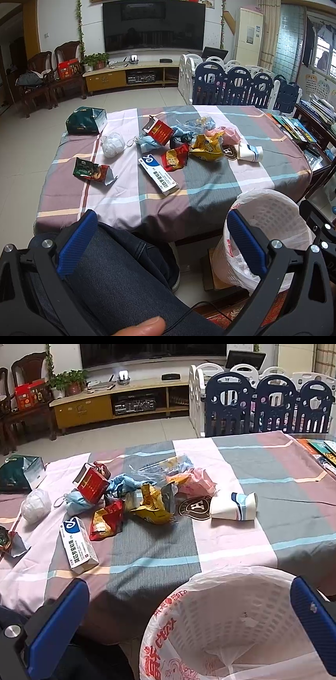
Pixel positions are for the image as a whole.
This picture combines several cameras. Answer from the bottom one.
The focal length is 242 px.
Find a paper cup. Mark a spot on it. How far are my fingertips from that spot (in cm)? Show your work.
Where the fingertips would meet: pixel (194, 576), depth ≈ 12.9 cm
Paper cup: pixel (232, 504), depth ≈ 44.7 cm
Forward = object depth - fingertip depth = 44.7 - 12.9 = 31.8 cm
Right of the fingertips ≈ 7.5 cm
Down from the fingertips ≈ -4.6 cm
Straight-line distance = sqrt(forward^2 + right^2 + down^2) = sqrt(31.8^2 + 7.5^2 + (-4.6)^2) = 33.0 cm
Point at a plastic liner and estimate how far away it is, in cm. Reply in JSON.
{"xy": [233, 652], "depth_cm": 43.9}
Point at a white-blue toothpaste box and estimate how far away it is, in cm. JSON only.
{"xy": [77, 544], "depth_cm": 39.2}
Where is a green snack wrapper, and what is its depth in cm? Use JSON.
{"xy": [2, 538], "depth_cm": 39.3}
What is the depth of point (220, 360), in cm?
248.1
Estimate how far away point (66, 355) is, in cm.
206.9
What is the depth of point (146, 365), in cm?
236.6
